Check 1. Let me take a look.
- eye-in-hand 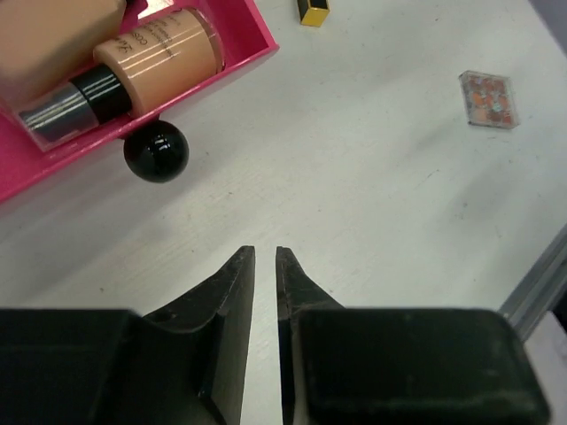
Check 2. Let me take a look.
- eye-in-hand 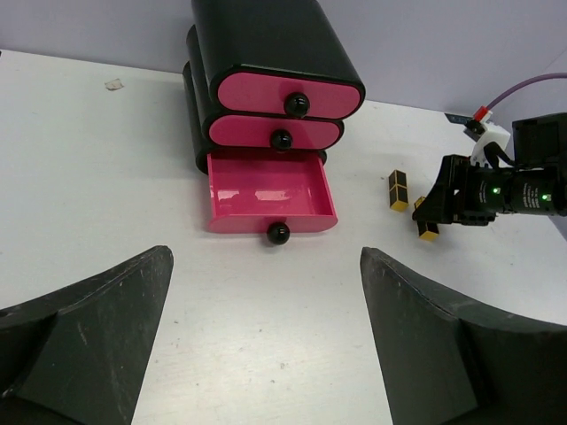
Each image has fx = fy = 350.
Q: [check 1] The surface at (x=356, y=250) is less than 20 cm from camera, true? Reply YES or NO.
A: NO
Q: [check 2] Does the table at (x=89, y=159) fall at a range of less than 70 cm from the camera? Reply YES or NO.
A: YES
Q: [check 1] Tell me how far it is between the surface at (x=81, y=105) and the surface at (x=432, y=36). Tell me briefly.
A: It comes to 42.1 cm.
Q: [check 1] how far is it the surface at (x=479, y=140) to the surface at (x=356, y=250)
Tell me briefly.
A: It comes to 22.2 cm.
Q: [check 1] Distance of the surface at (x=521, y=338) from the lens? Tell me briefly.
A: I'd estimate 35.7 cm.
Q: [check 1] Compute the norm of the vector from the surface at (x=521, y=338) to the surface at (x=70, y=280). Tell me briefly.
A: Looks like 42.3 cm.
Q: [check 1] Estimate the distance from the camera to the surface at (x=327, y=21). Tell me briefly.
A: About 36.7 cm from the camera.
